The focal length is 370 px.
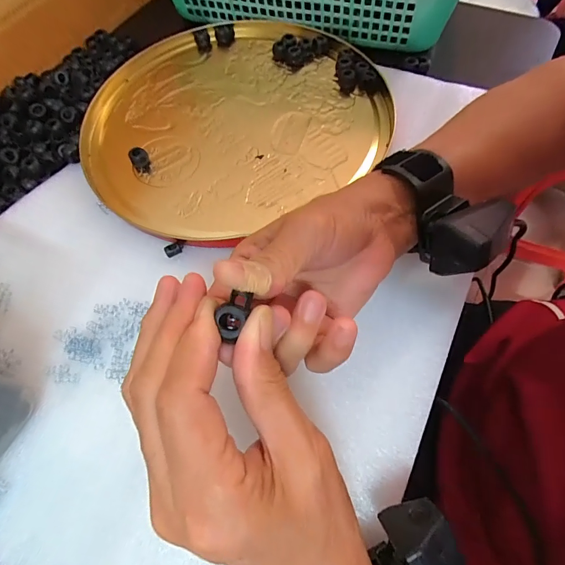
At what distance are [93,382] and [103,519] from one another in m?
0.084

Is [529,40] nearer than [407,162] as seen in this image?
No

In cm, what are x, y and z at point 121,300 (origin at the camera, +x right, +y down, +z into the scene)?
(-12.4, 1.4, 28.4)

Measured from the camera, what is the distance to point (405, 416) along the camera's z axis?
237mm

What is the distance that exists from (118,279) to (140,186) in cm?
9.6

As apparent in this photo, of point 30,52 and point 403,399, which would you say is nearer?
point 403,399

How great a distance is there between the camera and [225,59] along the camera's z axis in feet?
1.387

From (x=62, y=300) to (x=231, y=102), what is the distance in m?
0.253

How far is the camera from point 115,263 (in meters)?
0.300

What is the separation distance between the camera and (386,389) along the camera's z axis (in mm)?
248

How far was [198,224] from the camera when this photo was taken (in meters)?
0.312

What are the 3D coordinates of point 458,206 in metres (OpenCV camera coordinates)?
(0.110, -0.047, 0.229)

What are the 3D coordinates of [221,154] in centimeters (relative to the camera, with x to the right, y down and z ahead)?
(-5.8, -12.2, 35.0)

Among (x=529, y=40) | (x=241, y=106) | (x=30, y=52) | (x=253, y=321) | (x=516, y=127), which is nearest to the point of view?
(x=253, y=321)

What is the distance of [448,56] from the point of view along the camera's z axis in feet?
1.698

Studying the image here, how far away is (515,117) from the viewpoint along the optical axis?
0.869ft

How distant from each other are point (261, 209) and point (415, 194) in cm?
13.3

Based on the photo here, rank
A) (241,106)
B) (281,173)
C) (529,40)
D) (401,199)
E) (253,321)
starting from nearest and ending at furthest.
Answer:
1. (253,321)
2. (401,199)
3. (281,173)
4. (241,106)
5. (529,40)

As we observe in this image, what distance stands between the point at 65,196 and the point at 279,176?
0.632 feet

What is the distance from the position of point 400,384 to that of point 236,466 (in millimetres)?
154

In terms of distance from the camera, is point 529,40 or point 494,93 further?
point 529,40

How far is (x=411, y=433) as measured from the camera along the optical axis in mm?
232

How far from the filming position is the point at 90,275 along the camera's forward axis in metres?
0.296
